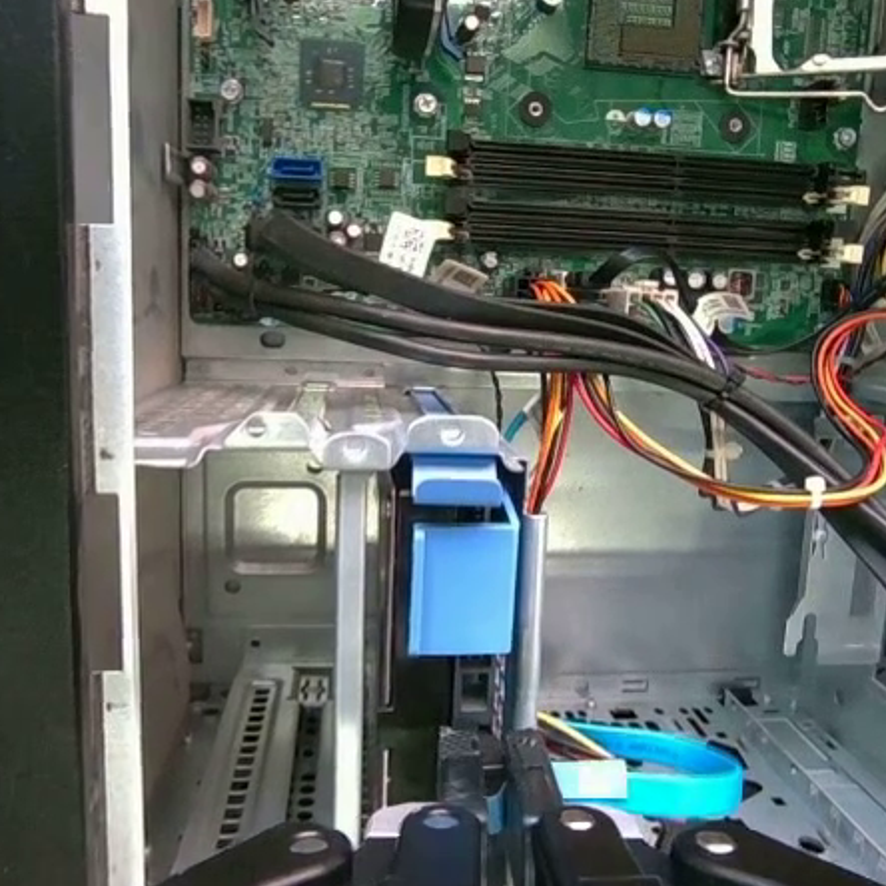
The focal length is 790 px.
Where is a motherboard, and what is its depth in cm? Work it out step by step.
Location: (515, 94)
Opposite edges: (184, 134), (857, 142)
Span in pixels = sqrt((857 - 184)^2 + (142 - 134)^2) = 673 px
Physical span: about 24.3 cm
Distance from the camera = focal length * physical span / span in pixels = 790 * 24.3 / 673 = 28.5 cm
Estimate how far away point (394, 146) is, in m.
0.275
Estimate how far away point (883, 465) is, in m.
0.236
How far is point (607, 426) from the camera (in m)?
0.235
